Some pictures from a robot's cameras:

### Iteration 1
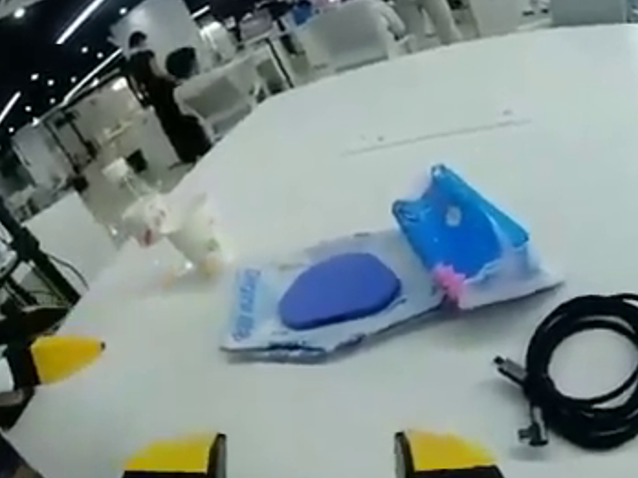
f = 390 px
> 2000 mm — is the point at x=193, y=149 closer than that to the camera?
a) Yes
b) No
b)
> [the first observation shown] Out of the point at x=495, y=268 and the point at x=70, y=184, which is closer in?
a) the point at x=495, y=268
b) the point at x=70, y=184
a)
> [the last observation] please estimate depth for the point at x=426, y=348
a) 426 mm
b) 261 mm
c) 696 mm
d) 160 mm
b)

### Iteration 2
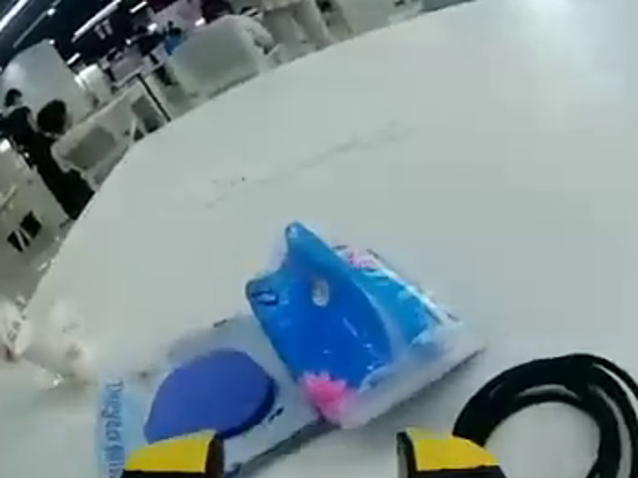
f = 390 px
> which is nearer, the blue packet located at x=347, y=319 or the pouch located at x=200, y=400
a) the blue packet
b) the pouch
a)
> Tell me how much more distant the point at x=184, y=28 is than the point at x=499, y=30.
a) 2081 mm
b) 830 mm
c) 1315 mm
a)
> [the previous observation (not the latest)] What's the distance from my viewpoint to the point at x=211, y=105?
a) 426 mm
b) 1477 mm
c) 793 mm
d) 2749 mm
d)
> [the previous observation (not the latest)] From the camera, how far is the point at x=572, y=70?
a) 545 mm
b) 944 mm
a)
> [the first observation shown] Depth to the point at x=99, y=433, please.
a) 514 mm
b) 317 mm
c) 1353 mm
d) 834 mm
b)
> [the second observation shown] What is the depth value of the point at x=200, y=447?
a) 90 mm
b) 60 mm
a)
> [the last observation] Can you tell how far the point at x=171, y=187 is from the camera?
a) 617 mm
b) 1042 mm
a)
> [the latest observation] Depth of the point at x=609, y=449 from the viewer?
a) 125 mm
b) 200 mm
a)
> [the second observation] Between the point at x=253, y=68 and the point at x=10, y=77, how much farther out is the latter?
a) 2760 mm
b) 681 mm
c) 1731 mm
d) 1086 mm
c)
